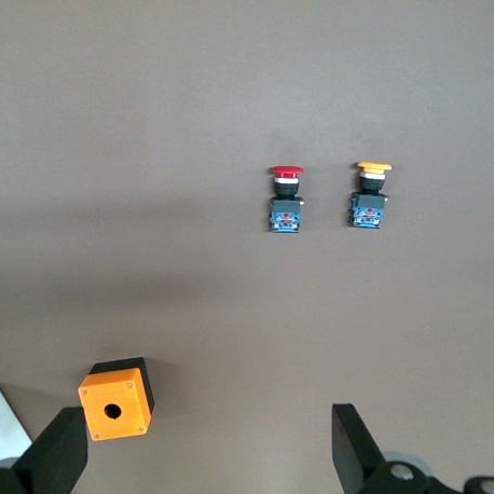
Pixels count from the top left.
The horizontal and vertical correction to target the yellow cap seen at (376, 167) is 177 millimeters right and 129 millimeters up.
Measured from the fingertips, the red cap seen at (283, 172) is 365 millimeters away.
